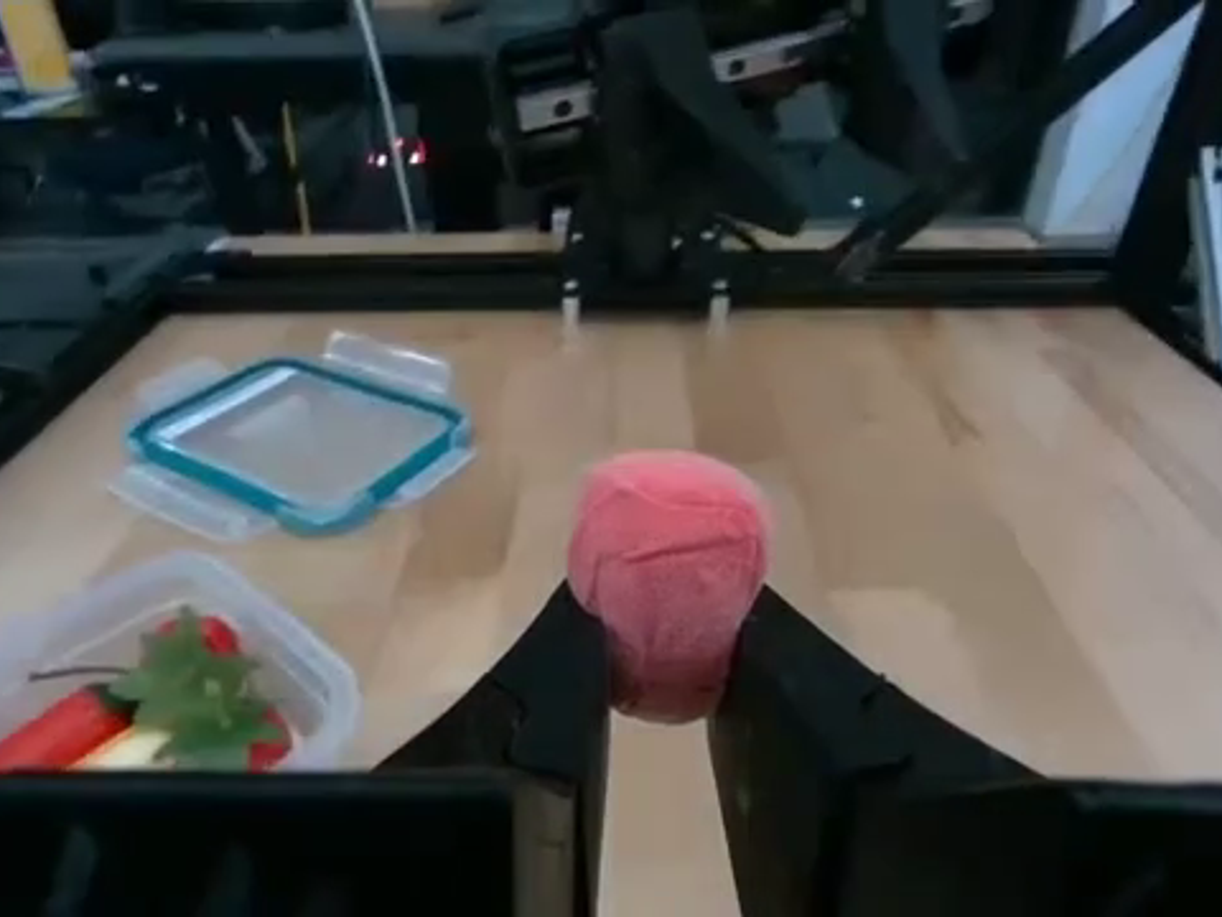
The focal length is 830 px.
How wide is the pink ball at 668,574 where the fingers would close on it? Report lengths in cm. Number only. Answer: 2.1
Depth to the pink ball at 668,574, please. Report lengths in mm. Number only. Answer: 87
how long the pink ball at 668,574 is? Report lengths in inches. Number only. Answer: 1.2
